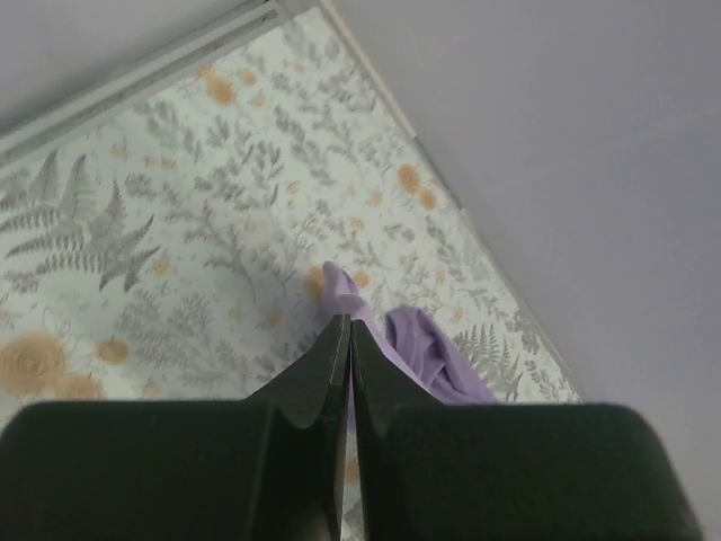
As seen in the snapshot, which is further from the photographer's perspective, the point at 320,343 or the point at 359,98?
the point at 359,98

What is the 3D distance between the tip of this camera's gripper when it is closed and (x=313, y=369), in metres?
0.053

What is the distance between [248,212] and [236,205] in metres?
0.014

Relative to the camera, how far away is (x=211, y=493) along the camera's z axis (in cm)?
2.9

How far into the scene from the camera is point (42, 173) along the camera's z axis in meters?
0.349

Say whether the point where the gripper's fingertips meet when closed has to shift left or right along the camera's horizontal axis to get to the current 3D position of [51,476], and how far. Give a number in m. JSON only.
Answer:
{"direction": "left", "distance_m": 0.019}

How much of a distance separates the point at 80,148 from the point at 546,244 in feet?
1.853

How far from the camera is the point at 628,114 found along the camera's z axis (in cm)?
45.5

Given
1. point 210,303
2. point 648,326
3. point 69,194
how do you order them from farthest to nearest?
1. point 648,326
2. point 210,303
3. point 69,194

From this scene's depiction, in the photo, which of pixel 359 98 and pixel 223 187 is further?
pixel 359 98

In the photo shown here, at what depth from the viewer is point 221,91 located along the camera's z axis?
44.8cm

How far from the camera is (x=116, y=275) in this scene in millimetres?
368

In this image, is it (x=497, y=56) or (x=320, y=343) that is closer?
(x=320, y=343)

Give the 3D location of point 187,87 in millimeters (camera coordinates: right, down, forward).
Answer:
(-160, -183, 429)

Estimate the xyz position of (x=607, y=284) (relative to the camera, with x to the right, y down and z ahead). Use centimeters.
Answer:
(35.3, 1.4, 60.5)

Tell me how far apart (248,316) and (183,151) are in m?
0.168

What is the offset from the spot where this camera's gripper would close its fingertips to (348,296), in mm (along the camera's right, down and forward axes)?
(-2, 6, 325)

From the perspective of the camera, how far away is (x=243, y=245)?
0.438 metres

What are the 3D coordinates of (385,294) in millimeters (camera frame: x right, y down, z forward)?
(41, 24, 533)

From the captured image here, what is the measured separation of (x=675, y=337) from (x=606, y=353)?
0.106 m

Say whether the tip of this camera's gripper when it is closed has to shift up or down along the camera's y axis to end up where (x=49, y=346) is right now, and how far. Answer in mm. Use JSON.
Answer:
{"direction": "down", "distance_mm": 37}

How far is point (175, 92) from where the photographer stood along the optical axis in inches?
16.55

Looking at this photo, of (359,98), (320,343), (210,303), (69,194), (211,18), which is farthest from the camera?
(359,98)

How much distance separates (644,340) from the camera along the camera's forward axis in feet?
2.070

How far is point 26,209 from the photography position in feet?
1.112

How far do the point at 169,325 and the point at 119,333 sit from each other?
0.040m

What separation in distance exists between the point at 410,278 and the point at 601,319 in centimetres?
31.4
